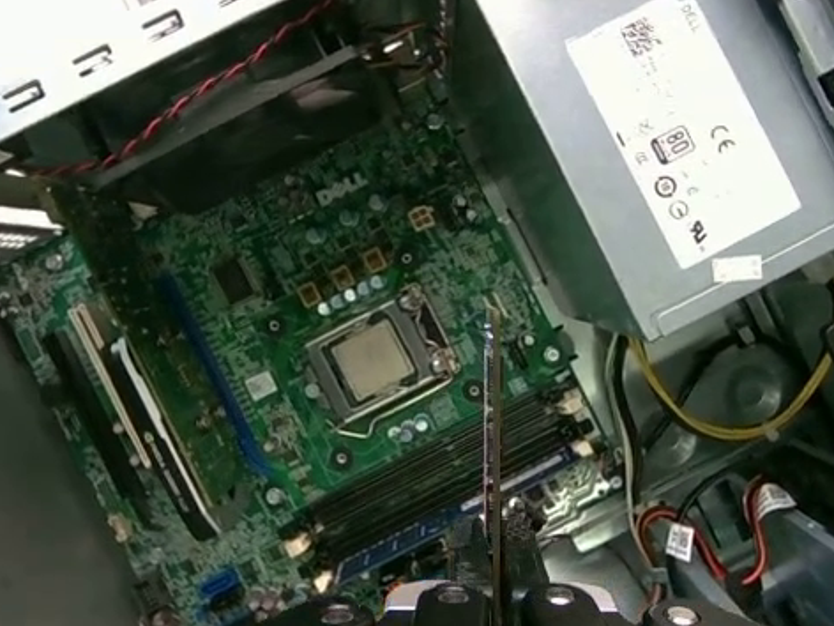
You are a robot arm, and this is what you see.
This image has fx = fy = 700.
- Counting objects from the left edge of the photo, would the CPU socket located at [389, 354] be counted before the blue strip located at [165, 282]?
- No.
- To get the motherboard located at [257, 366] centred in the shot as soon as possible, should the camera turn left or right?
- Left.
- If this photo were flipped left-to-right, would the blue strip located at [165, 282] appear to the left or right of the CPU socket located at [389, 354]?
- Right.
